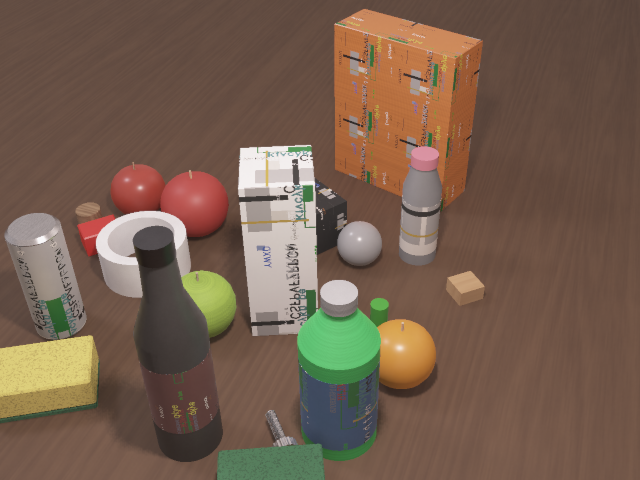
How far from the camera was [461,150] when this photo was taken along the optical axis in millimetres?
952

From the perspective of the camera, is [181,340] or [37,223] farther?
[37,223]

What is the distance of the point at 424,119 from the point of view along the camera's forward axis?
91.3 cm

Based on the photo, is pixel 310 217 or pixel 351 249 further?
pixel 351 249

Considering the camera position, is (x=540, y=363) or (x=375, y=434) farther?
(x=540, y=363)

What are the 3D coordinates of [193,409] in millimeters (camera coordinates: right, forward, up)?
(-107, 637, -143)

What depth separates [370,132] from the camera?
3.214 ft

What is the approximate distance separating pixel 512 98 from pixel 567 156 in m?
0.186

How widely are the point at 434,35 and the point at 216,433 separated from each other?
0.523 meters

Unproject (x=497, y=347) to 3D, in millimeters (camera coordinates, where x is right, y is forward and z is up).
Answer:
(184, 782, -112)

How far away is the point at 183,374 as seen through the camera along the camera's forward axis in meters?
0.609

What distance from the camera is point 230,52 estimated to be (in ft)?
4.529

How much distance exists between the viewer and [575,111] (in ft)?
3.880

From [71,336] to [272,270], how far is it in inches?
9.35

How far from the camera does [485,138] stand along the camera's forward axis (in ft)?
3.677

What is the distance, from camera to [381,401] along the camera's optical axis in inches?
28.64

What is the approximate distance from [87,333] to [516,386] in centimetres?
45.0
